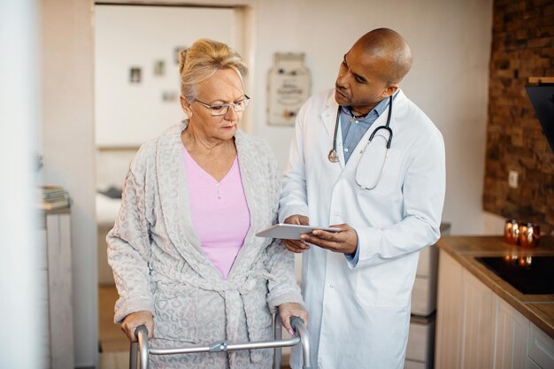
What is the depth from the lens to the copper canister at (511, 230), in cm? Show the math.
Edge pixels: (512, 219), (511, 244)
True size parallel to the image plane ≈ 11.0 cm
Size in the image = √((512 − 511)² + (244 − 219)²) = 25 px
Focal length ≈ 680 px
Depth = focal length × true size ÷ size in the image = 680 × 11.0 ÷ 25 = 299.2 cm
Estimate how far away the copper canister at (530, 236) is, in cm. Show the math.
Edge pixels: (529, 222), (529, 248)
True size parallel to the image plane ≈ 10.8 cm
Size in the image = 248 − 222 = 26 px
Depth = focal length × true size ÷ size in the image = 680 × 10.8 ÷ 26 = 282.5 cm
